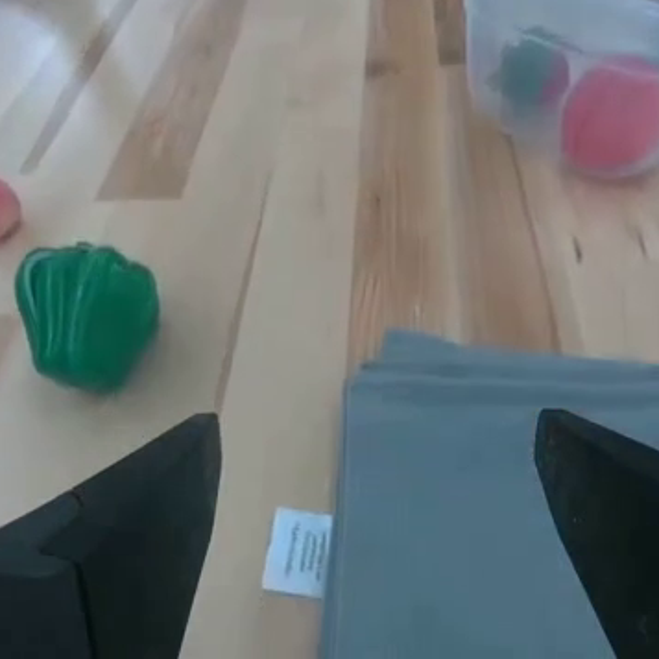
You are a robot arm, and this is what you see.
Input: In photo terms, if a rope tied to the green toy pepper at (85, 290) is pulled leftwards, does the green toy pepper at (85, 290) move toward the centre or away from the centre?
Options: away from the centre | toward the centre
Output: away from the centre
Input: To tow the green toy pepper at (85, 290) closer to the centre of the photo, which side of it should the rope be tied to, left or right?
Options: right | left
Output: right
